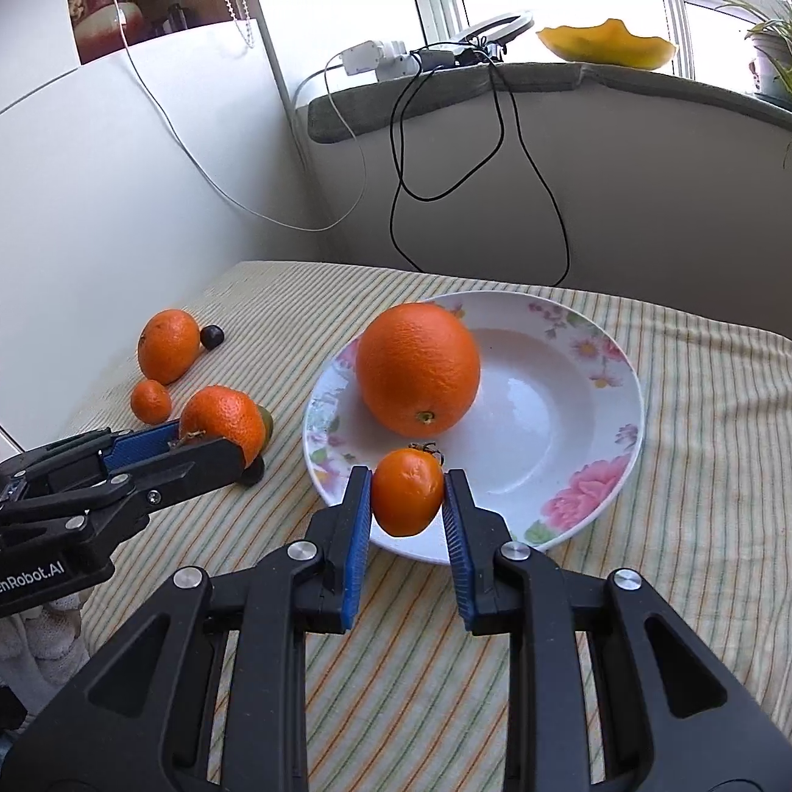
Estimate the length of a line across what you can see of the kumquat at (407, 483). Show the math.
Physical size: about 2.8 cm
Edges: (407, 448), (407, 537)
Size in the image = 537 - 448 = 89 px
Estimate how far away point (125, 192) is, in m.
0.325
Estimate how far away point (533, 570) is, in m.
0.071
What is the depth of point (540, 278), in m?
0.498
